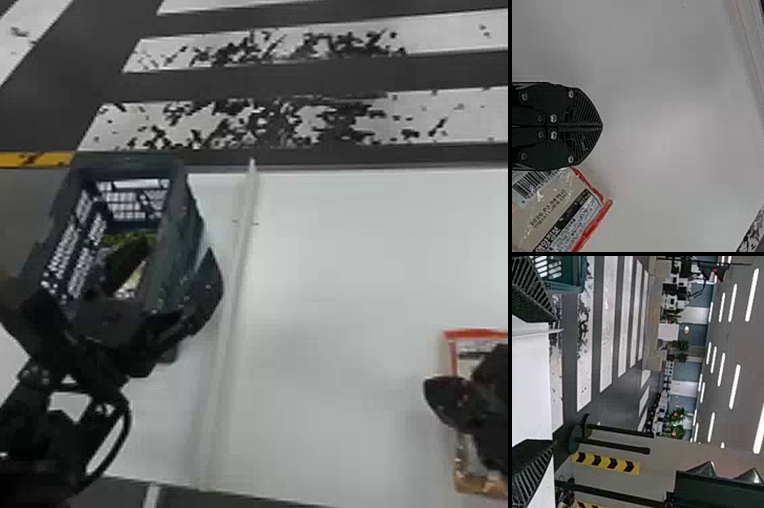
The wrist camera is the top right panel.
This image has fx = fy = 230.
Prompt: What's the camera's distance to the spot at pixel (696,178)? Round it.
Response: about 35 cm

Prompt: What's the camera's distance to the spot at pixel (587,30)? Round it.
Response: about 23 cm

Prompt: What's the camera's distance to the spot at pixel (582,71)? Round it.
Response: about 23 cm

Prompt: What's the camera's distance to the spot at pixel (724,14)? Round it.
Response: about 33 cm

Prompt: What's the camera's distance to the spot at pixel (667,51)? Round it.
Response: about 28 cm

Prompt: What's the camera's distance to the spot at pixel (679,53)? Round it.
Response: about 29 cm

